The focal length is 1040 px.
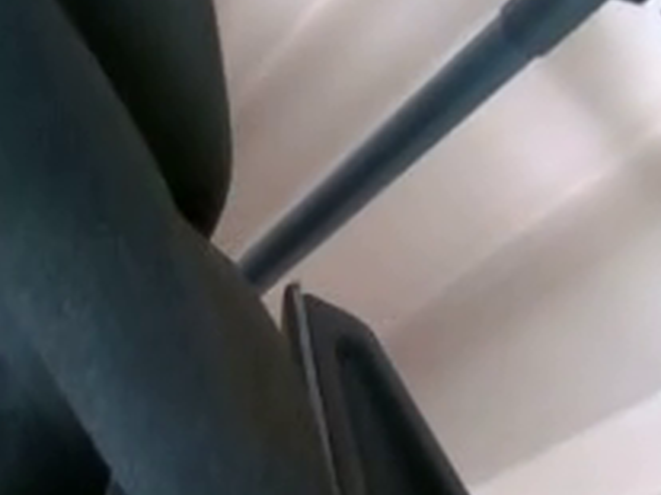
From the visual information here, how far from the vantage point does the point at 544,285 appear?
73.2 cm

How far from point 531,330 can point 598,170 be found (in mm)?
120

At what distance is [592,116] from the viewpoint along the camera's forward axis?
2.268ft

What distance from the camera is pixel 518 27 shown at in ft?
1.231

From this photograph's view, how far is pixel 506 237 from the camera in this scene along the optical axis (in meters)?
0.751

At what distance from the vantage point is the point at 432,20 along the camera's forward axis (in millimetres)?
672

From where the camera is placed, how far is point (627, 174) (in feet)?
2.254

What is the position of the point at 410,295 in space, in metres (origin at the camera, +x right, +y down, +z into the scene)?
(0.057, 0.038, 0.809)

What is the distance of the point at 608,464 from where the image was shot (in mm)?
733

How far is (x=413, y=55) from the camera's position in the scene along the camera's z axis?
0.685 meters

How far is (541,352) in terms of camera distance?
2.443ft

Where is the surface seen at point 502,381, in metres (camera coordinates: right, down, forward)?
(0.121, 0.098, 0.768)

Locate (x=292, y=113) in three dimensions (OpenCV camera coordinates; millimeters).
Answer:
(-32, -95, 764)
